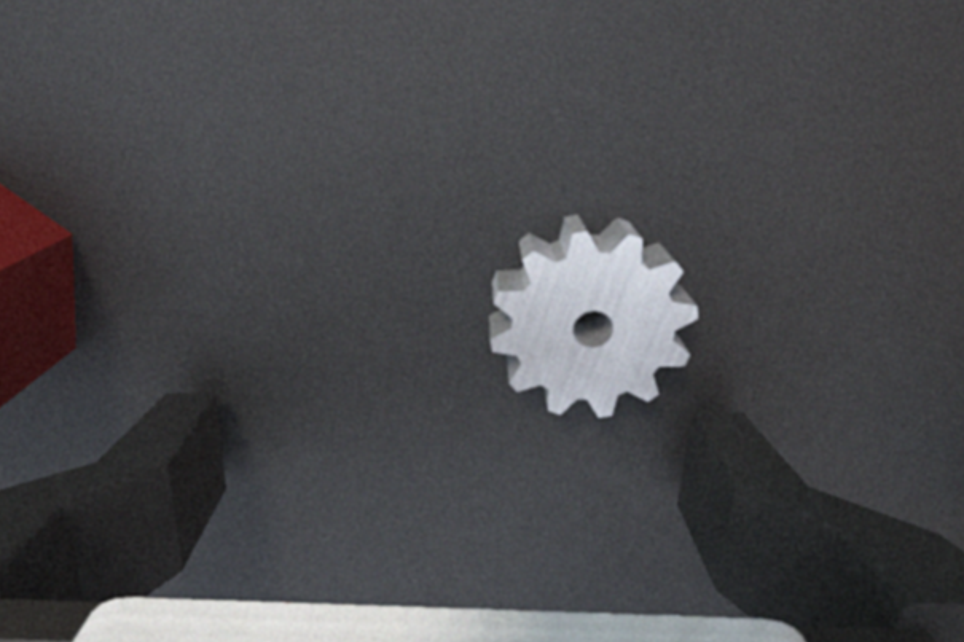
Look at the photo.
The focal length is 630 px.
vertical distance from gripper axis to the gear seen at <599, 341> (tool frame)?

up by 2.6 centimeters

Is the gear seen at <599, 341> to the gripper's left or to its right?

right

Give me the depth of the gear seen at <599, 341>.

approx. 10.4 centimeters

